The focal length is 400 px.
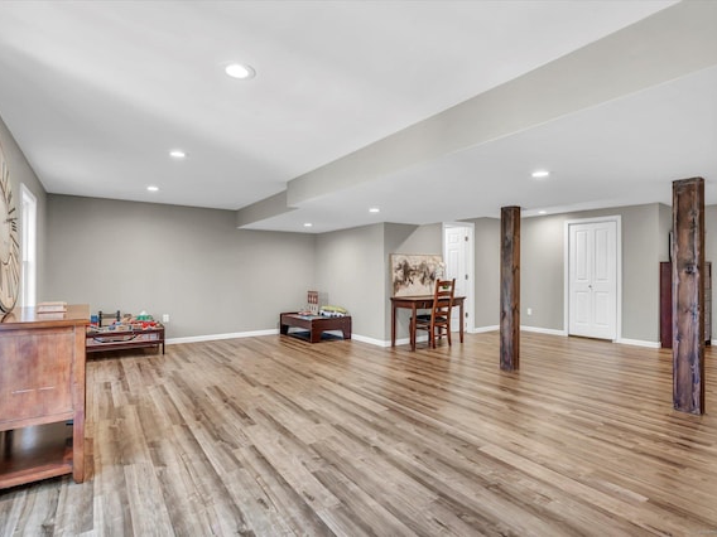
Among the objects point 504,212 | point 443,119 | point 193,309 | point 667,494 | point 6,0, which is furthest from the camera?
point 193,309

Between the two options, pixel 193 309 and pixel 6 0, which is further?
pixel 193 309

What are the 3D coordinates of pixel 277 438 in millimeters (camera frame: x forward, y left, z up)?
(2869, 585, -1219)

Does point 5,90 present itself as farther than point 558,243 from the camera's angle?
No

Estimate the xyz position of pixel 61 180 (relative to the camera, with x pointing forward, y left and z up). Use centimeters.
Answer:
(494, 368, 109)

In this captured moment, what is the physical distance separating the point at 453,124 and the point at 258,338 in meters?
5.53

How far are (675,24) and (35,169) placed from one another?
5.56m

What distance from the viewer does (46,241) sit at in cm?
557

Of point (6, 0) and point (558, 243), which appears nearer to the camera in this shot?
point (6, 0)

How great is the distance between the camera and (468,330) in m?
7.61

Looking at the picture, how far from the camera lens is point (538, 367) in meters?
4.95

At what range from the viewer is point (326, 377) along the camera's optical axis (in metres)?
4.52

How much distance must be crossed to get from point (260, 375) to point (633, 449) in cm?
354

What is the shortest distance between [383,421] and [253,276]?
16.1ft

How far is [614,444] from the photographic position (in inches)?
108

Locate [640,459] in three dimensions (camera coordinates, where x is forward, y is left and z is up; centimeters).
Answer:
(253, -177, -120)

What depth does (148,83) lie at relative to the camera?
7.79 ft

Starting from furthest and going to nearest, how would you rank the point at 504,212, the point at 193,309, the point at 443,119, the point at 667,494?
the point at 193,309 → the point at 504,212 → the point at 443,119 → the point at 667,494

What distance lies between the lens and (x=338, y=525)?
1888mm

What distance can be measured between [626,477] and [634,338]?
4.83 metres

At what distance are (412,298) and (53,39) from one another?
5.29m

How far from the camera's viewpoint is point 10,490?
7.08ft

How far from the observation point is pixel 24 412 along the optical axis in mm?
2103
